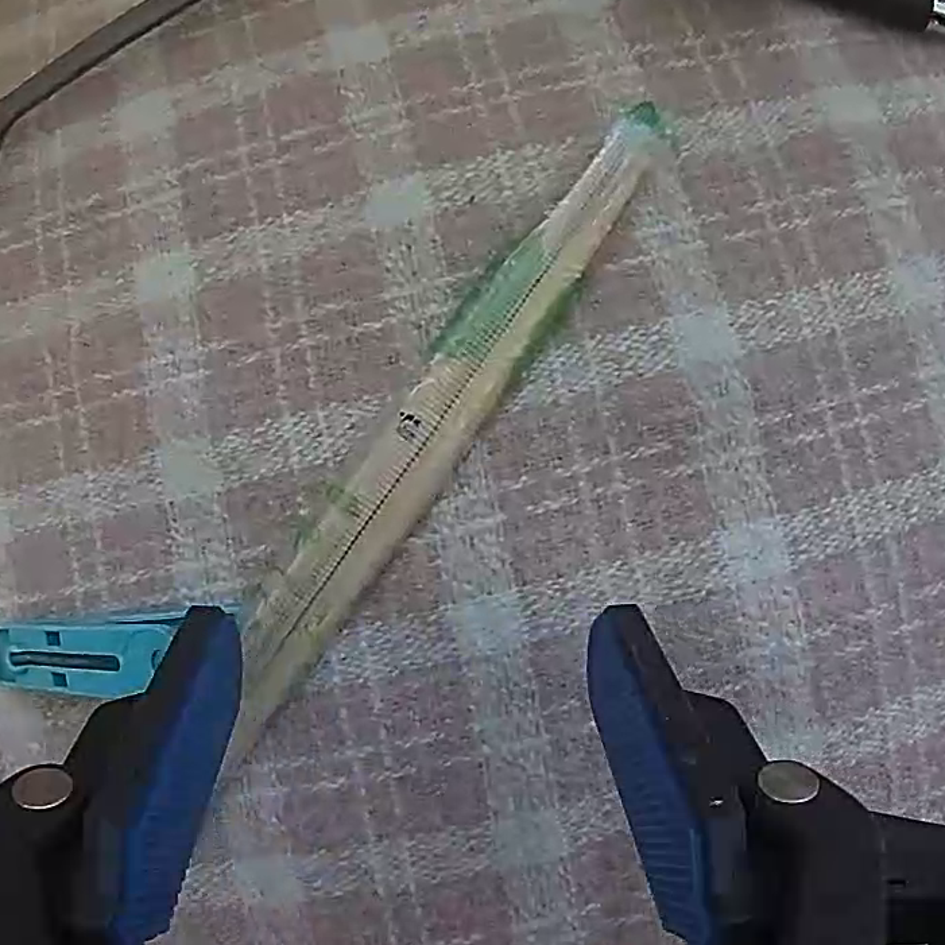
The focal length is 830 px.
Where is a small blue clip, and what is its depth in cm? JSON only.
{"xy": [80, 655], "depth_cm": 12.7}
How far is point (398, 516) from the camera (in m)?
0.131
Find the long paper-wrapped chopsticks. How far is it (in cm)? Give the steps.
Position in the image: (454, 390)
Edges: (395, 405), (463, 452)
Size in the image = sqrt((463 - 395)^2 + (452 - 405)^2) = 83 px
Actual size: about 1.3 cm
Distance from the camera = focal length * actual size / size in the image = 830 * 1.3 / 83 = 13.0 cm
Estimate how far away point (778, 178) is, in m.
0.135
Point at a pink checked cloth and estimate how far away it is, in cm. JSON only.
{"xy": [899, 437], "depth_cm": 12.4}
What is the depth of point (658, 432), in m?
0.129
